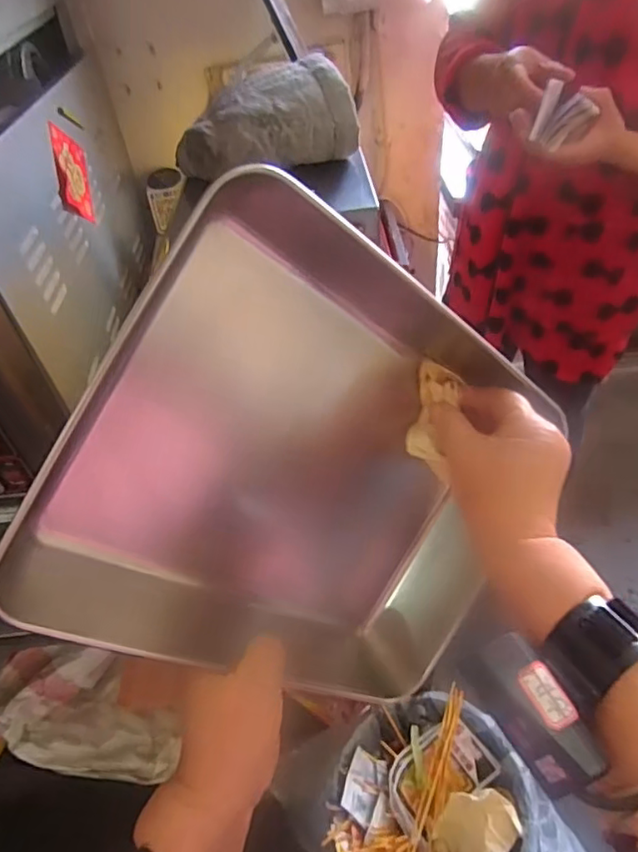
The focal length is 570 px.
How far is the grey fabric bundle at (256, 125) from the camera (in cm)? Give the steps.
Endpoints: (175, 151), (358, 119)
Physical size ≈ 18.4 cm
Size in the image = √((358 - 175)² + (151 - 119)²) = 186 px
Distance = focal length × physical size / size in the image = 570 × 18.4 / 186 = 56.4 cm
